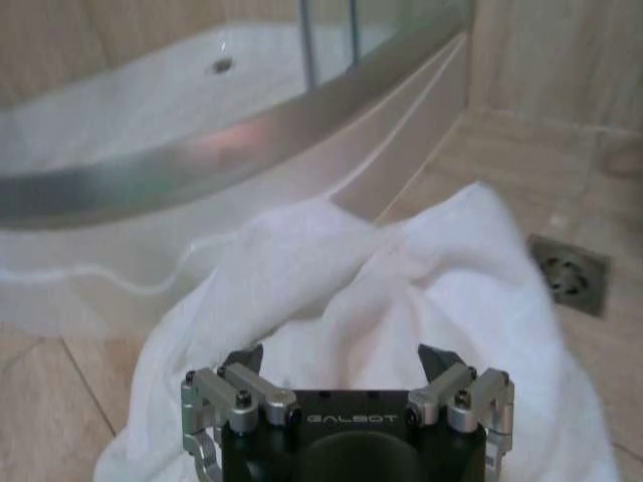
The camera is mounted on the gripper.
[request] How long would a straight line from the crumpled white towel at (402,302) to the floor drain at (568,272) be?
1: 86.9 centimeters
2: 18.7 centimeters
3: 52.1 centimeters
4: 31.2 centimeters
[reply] 4
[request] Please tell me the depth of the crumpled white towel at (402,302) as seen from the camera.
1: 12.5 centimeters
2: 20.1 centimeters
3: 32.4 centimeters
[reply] 3
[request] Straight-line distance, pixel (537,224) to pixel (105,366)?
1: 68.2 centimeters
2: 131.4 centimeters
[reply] 1
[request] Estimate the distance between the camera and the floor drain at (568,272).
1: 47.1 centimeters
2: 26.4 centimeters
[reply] 1
